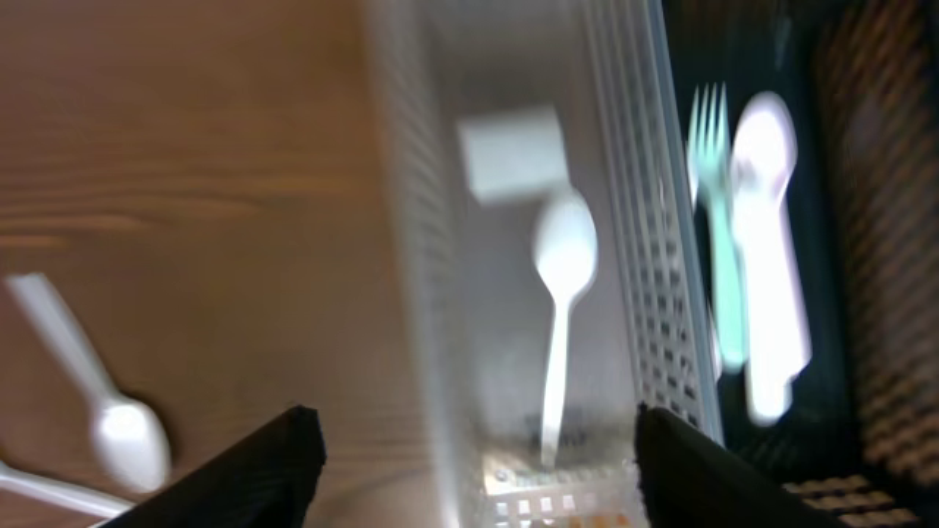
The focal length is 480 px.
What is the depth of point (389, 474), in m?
0.311
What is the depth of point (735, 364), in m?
0.292
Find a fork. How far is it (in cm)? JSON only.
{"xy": [709, 137], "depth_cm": 29.4}
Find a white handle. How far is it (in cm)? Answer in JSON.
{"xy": [44, 307], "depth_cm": 32.1}
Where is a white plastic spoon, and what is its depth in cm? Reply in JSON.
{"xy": [66, 496], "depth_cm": 31.9}
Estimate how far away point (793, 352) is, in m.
0.285
